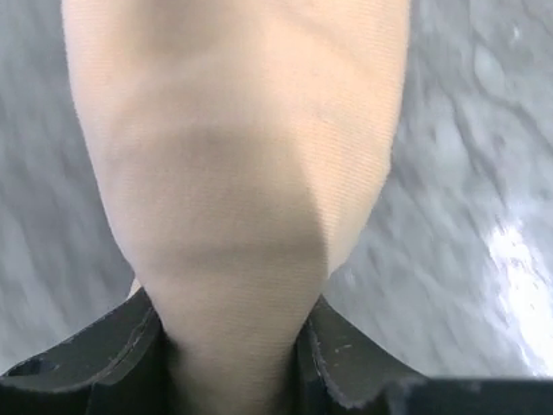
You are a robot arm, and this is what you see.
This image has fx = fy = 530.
Operator: Please report the distance between the lens and the point at <119, 103>. Report lengths in mm.
Robot: 83
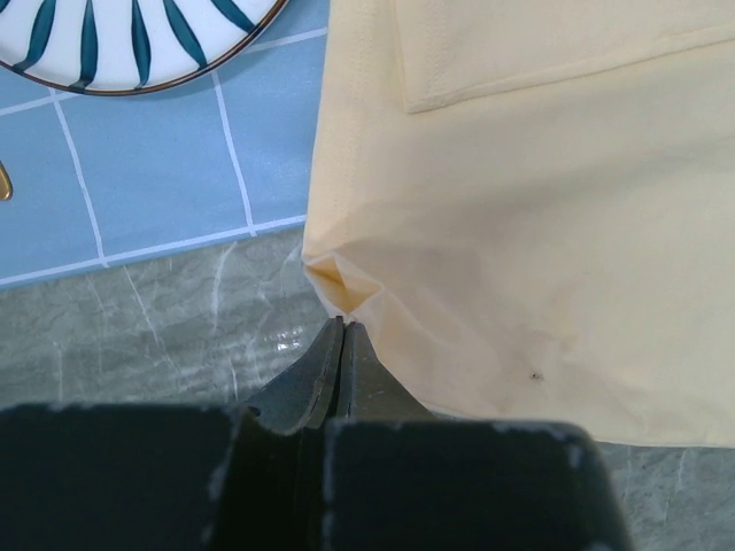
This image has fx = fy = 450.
Operator: Please report the distance between the lens and the point at <229, 161>. Report lengths in mm.
Robot: 221
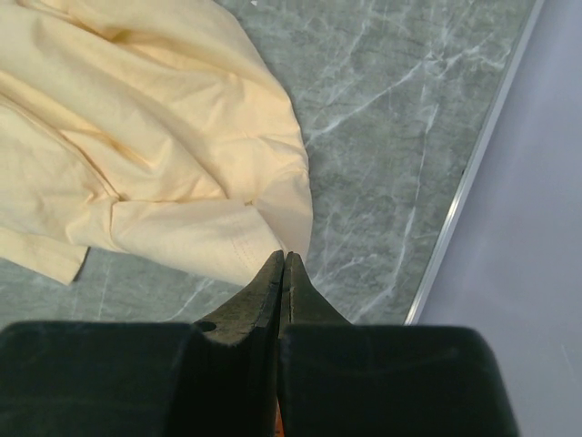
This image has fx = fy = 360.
Operator: Please report the distance between the lens and the point at <205, 38>. Report lengths in mm.
Robot: 285
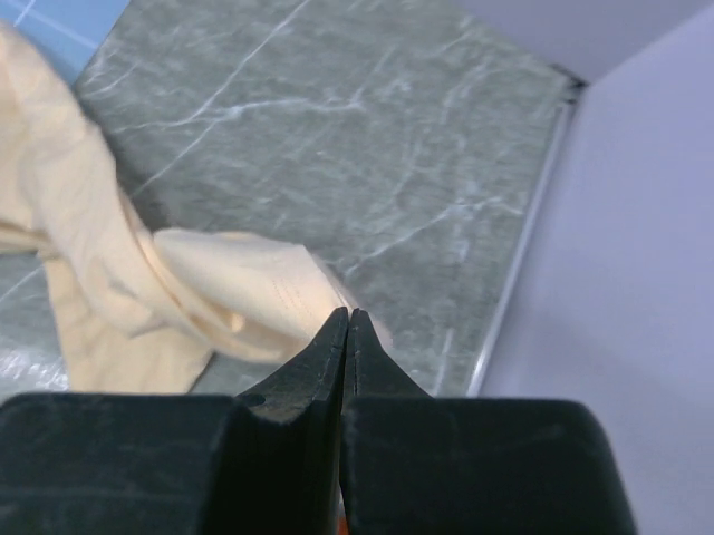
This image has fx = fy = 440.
Operator: Please report the distance between the lens and the point at <629, 443>. Report lengths in mm.
Robot: 354
